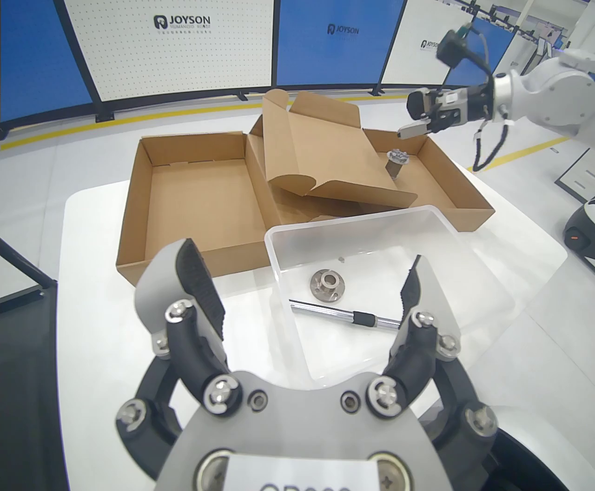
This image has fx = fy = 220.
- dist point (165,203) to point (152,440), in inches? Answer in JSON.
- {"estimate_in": 18.0}
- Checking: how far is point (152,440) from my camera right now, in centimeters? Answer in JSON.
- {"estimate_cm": 6.1}
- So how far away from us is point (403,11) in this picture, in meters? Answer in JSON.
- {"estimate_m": 1.872}
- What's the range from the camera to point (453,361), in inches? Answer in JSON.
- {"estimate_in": 3.1}
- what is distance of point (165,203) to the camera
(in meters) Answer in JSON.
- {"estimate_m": 0.437}
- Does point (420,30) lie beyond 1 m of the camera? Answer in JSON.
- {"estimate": true}
